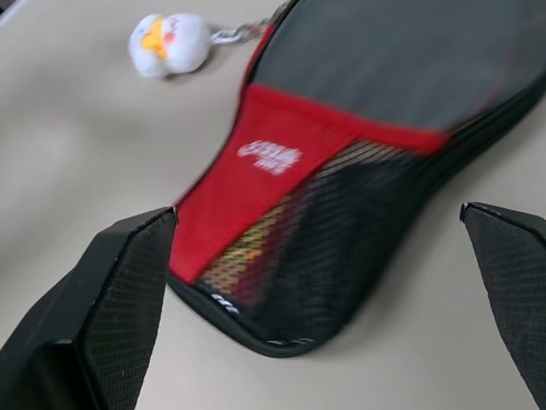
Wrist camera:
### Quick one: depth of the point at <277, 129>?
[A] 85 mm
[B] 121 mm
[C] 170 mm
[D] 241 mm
[D]

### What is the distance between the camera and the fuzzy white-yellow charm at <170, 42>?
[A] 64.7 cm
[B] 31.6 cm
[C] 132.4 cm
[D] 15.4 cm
[B]

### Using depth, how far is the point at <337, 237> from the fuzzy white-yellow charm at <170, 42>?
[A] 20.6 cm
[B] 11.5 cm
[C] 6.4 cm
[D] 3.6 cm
[A]

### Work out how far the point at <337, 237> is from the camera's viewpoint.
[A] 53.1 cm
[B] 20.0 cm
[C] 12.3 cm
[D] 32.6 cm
[B]

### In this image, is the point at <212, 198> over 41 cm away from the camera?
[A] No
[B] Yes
[A]

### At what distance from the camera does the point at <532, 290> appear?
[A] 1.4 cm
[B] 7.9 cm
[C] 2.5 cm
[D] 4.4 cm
[B]

